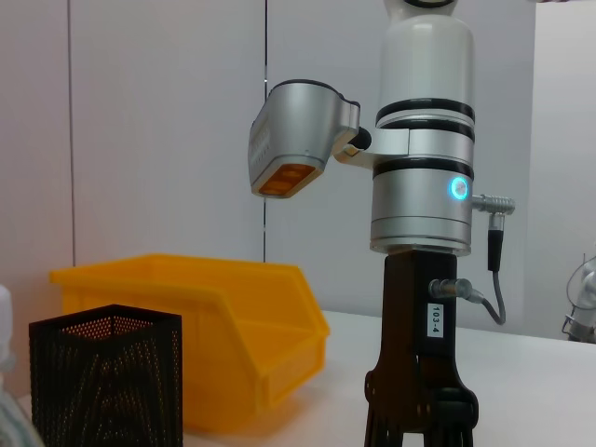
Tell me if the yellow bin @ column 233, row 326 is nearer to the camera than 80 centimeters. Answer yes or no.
yes
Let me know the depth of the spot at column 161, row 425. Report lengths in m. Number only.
0.380
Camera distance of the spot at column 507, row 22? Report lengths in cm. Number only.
77.7
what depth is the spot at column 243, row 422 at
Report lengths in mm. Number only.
436
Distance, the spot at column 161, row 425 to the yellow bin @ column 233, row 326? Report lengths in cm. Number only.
8.5
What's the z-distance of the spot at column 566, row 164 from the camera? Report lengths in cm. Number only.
219.3
